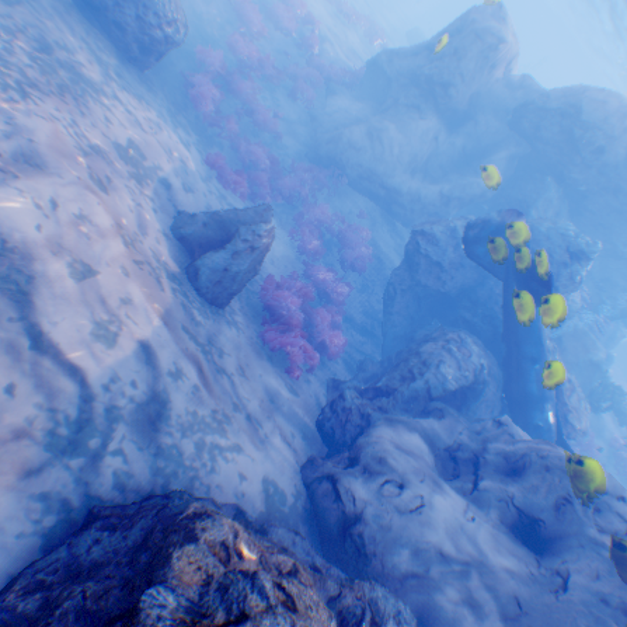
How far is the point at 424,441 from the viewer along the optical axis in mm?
9071

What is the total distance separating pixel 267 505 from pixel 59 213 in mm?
5025

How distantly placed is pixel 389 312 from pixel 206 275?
7.27 m

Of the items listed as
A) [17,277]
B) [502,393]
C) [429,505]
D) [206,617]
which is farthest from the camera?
[502,393]

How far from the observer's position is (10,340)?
5.20 m

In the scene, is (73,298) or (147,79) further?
(147,79)

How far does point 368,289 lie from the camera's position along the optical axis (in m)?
16.5

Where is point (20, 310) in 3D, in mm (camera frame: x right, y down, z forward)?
(-3231, -61, 5388)

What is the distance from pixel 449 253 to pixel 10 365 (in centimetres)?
1189

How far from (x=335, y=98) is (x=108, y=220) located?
14712mm

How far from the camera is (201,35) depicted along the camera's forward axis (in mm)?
16161

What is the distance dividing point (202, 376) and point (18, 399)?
2594mm

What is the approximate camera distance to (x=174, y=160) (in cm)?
1134

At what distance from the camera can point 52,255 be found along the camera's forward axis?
5.99 m

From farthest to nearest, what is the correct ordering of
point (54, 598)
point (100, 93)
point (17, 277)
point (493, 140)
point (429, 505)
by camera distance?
1. point (493, 140)
2. point (100, 93)
3. point (429, 505)
4. point (17, 277)
5. point (54, 598)

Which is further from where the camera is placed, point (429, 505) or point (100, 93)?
point (100, 93)

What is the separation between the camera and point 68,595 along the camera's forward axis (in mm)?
3792

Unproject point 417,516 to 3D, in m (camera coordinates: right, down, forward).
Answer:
(1.66, 3.16, 7.17)

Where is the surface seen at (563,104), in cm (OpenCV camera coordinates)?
(967, -810, 1591)

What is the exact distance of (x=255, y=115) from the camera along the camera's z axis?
16575mm

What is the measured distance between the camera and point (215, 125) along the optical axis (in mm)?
15116

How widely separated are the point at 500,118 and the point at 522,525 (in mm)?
16655
